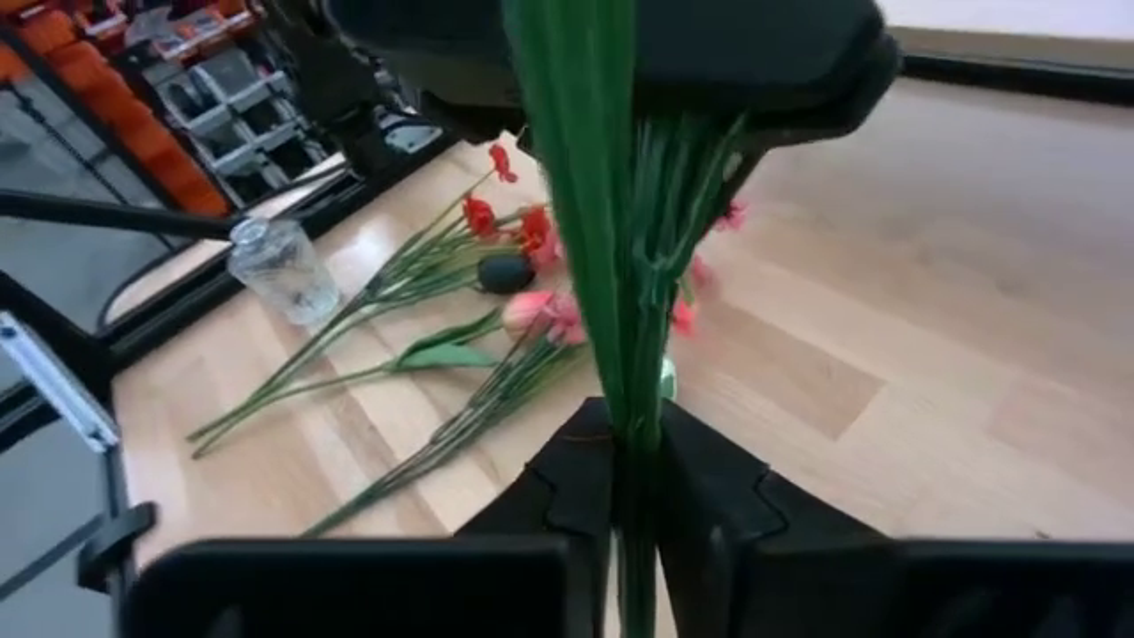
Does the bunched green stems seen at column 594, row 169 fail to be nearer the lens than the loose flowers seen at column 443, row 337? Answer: No
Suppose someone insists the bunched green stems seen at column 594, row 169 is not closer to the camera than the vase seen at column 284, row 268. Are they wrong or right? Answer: Wrong
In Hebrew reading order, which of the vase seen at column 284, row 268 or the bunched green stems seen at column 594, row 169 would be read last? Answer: The vase
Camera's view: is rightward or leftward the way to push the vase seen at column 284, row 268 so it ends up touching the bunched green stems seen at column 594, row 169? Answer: Rightward
